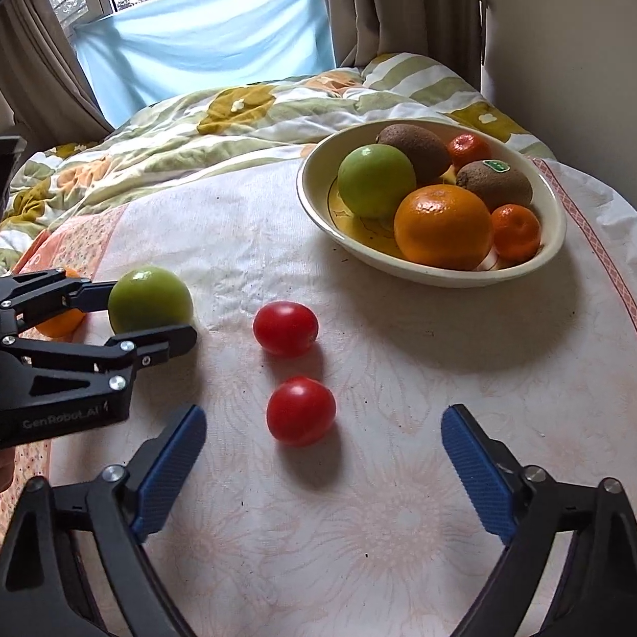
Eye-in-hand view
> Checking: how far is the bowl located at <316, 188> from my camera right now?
21.6 cm
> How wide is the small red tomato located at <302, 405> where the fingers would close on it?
3.0 cm
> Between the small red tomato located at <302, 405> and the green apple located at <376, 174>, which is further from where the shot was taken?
the green apple
